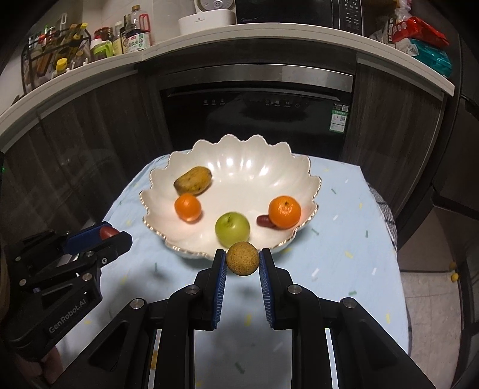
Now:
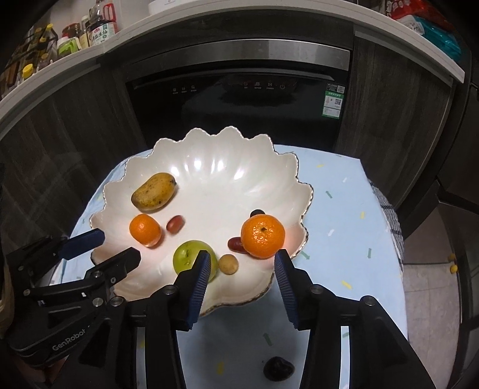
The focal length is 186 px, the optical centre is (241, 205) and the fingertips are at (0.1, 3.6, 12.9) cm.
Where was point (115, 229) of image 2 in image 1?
[160, 207]
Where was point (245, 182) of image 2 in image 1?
[269, 178]
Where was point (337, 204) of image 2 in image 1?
[340, 198]
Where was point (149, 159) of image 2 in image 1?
[189, 155]
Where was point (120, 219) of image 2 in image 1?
[164, 199]
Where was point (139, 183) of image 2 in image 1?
[181, 173]
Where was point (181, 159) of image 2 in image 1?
[215, 157]
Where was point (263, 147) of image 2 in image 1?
[283, 152]
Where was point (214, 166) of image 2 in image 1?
[242, 165]
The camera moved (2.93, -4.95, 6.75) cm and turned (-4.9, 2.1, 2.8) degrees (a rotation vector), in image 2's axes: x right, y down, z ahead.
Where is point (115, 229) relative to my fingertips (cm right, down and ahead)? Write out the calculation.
Match in image 1: (160, 207)
Lens distortion: too large to triangulate
Depth by eye ≈ 21.4 cm
Right of the camera ≈ -17.6 cm
Down from the camera ≈ 3.4 cm
From the fingertips = (right, down, depth) - fingertips = (-17.6, 3.4, 21.4) - (0.1, 3.6, 12.9) = (-17.7, -0.2, 8.5) cm
Between the fingers? no
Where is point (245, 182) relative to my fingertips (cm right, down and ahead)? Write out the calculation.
Match in image 1: (269, 178)
Lens distortion: small
Without the rotation = (269, 178) rotated by (4.9, -2.1, -2.8) degrees = (261, 160)
Disparity in y = 160 - 182 = -22 px
Pixels from centre = 160 - 205 = -45 px
Depth = (focal length * move down - pixels from centre * move ahead) / disparity = (186 * (-4.95) - (-45) * 6.75) / (-22) = (-920.7 - (-303.75)) / (-22) = -616.95 / (-22) = 28.0 cm
Right of the camera = (x - centre x) * depth / focal length = (245 - 241) * 28.0 / 186 = 0.6 cm
Down from the camera = (y - centre y) * depth / focal length = (182 - 205) * 28.0 / 186 = -3.5 cm
From the fingertips = (right, down, depth) - fingertips = (0.6, -3.5, 28.0) - (0.1, 3.6, 12.9) = (0.5, -7.1, 15.1) cm
Between the fingers? no
